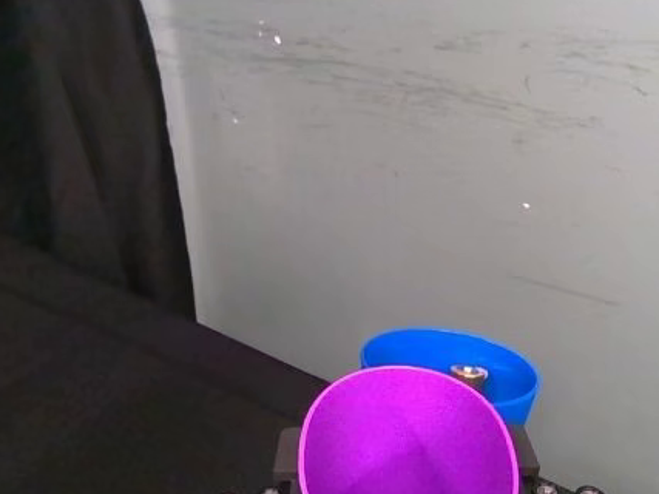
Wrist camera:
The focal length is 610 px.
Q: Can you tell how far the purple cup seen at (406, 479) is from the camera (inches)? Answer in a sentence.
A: The estimated depth of the purple cup seen at (406, 479) from the camera is 6.6 inches.
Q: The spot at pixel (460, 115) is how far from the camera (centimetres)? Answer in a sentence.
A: The spot at pixel (460, 115) has a depth from the camera of 62.8 centimetres.
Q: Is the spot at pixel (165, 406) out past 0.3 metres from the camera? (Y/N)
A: Y
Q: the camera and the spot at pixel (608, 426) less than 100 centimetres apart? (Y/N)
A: Y
